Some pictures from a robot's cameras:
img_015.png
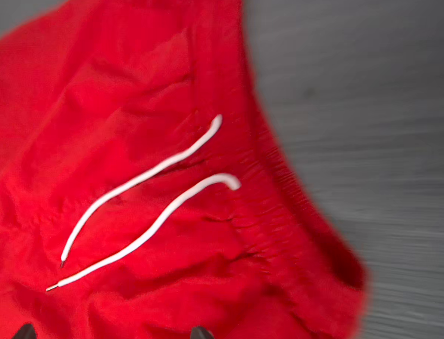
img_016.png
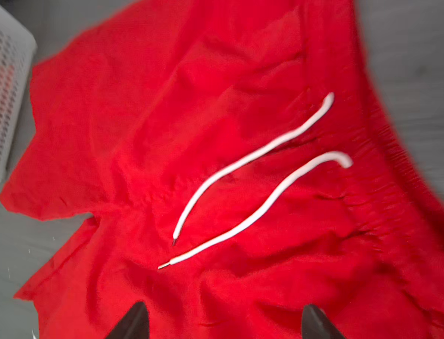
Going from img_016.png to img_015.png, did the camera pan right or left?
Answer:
right
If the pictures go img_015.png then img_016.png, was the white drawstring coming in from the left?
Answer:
yes
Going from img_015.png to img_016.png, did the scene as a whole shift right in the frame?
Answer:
yes
